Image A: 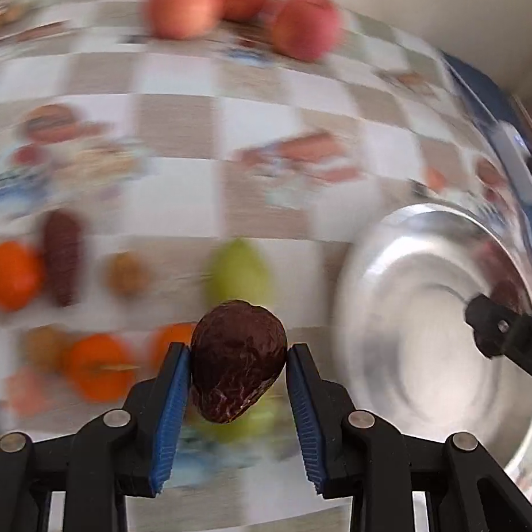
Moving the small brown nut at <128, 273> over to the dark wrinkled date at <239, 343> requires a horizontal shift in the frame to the right.
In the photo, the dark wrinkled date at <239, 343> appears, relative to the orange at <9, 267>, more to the right.
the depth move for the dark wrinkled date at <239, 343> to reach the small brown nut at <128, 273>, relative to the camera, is farther
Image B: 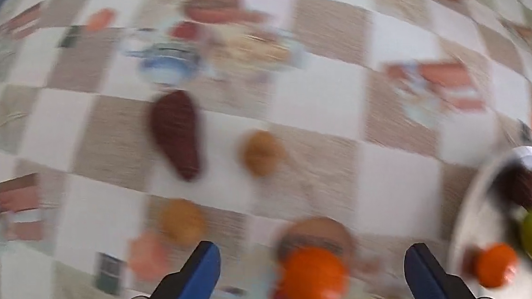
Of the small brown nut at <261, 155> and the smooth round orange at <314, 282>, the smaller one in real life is the small brown nut.
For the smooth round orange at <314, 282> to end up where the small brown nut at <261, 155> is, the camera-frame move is 1.1 in to the left, 2.6 in up and 0.8 in forward.
